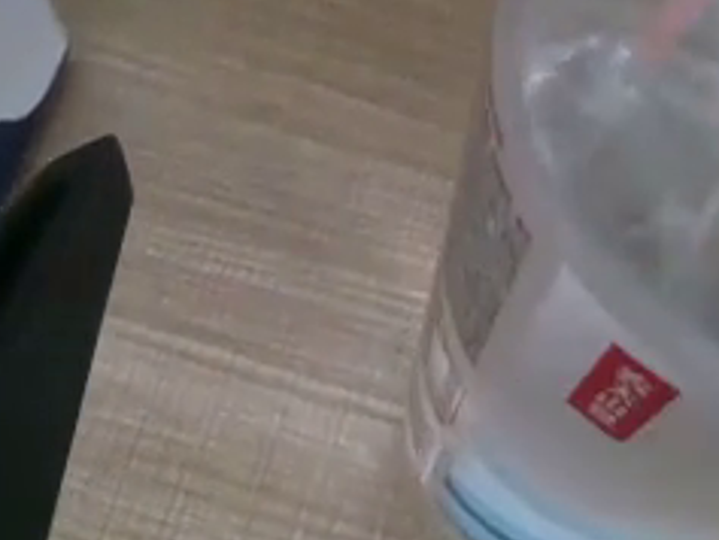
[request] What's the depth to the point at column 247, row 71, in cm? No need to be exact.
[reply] around 24 centimetres
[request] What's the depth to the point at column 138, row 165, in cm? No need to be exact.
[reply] around 23 centimetres
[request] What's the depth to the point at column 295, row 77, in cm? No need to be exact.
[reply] around 24 centimetres
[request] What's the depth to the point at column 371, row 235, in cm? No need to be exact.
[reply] around 23 centimetres
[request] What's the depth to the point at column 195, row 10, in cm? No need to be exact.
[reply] around 25 centimetres
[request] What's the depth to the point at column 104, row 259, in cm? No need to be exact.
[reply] around 11 centimetres
